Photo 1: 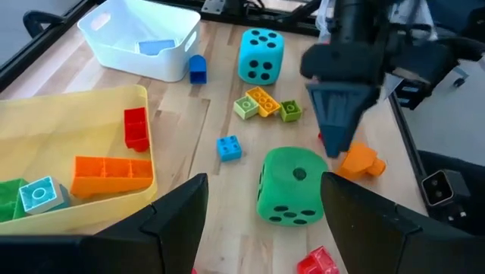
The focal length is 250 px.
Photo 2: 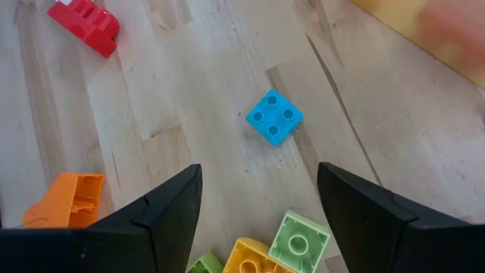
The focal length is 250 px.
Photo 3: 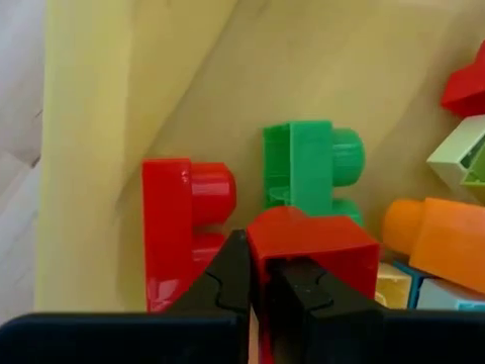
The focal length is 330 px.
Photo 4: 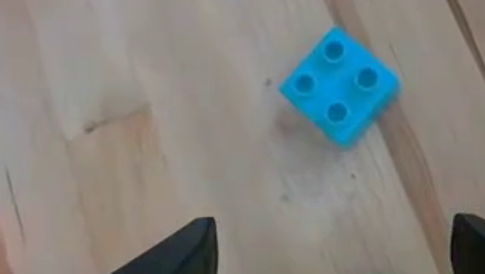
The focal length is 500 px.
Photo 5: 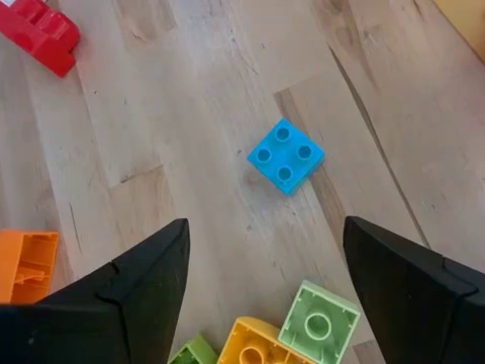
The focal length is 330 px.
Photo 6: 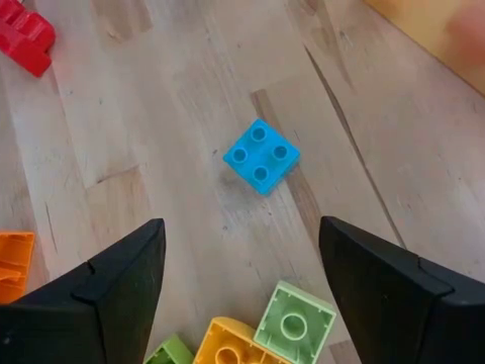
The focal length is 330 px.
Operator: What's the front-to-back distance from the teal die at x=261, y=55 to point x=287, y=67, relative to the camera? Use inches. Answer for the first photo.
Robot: 4.0 in.
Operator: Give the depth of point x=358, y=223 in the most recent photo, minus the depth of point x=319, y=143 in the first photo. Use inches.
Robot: -9.3 in.
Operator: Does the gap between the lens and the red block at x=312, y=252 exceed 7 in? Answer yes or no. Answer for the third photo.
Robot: No.
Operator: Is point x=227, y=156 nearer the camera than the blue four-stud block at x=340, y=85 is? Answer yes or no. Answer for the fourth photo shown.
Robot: No.
